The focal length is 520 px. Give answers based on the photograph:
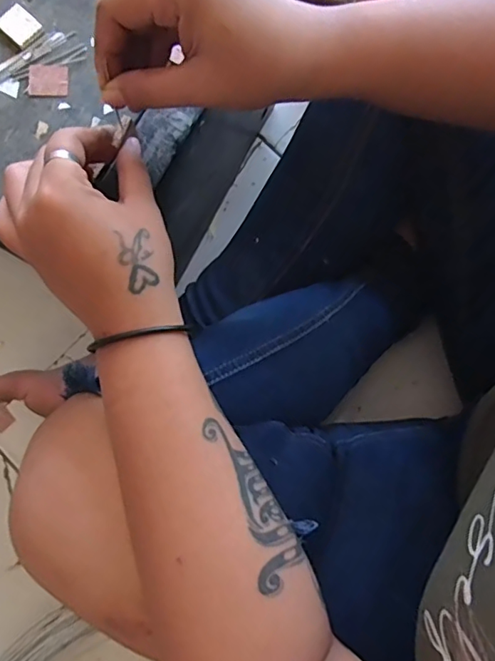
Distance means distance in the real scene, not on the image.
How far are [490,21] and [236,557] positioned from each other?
0.271m

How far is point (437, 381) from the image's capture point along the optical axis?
0.505 m

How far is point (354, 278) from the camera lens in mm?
422

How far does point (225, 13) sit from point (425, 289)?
0.271m

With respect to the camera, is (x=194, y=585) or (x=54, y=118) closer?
(x=194, y=585)

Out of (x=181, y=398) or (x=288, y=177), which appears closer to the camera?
(x=181, y=398)

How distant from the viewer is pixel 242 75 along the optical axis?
235mm

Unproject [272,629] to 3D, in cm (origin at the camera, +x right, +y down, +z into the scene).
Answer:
(1.1, 12.9, 23.1)

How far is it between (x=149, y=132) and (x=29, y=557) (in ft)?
0.885

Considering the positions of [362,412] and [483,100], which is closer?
[483,100]

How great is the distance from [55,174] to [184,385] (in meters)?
0.120

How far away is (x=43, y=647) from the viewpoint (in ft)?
1.426

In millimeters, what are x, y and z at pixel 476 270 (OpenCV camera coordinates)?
(172, -46, 393)

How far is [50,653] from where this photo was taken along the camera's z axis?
43.2 cm

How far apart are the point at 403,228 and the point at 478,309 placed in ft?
0.286

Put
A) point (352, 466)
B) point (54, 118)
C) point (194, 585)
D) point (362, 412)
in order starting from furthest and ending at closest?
point (362, 412) > point (352, 466) > point (54, 118) > point (194, 585)

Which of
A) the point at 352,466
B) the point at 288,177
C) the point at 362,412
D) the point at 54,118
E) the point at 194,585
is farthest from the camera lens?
the point at 362,412

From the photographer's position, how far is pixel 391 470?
13.99 inches

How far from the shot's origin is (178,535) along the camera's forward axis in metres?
0.238

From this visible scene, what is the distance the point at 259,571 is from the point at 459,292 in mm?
270

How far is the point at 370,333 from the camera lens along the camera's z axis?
1.379 ft

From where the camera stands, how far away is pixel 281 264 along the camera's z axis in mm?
423

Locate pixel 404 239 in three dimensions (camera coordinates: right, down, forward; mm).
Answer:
(121, -70, 398)
